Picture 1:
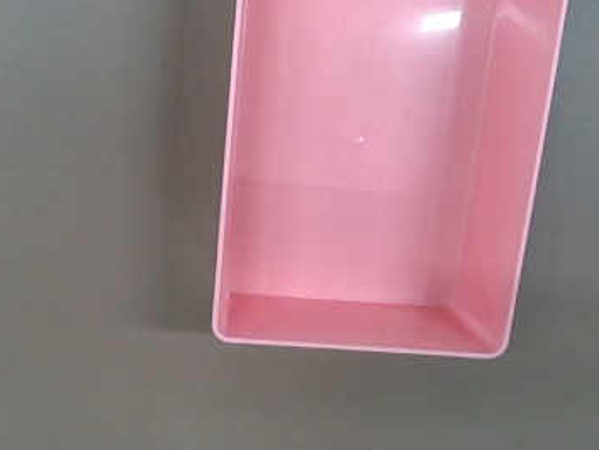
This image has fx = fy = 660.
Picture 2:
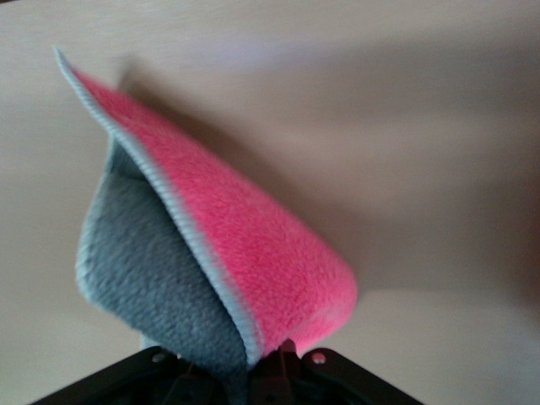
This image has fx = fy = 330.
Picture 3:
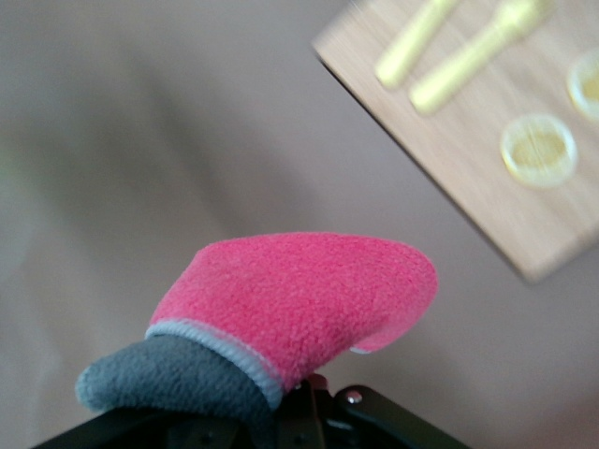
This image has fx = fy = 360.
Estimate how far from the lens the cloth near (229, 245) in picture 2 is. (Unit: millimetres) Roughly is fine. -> 120 millimetres.
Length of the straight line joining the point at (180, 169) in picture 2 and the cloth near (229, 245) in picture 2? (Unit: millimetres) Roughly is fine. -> 35 millimetres.
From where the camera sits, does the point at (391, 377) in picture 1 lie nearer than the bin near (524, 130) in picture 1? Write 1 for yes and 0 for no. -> 0
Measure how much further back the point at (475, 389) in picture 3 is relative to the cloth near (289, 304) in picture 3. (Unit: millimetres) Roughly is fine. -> 217 millimetres.
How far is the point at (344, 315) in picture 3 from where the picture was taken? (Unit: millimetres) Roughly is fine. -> 127 millimetres.
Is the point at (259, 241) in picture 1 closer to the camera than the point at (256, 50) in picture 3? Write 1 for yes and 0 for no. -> 0
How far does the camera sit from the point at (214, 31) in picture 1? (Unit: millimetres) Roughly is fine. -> 557 millimetres.
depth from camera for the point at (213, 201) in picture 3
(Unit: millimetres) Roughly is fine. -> 439 millimetres.
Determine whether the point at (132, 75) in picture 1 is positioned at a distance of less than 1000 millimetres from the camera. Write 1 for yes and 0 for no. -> 1
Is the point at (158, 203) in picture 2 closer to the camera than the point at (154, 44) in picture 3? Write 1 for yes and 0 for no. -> 1
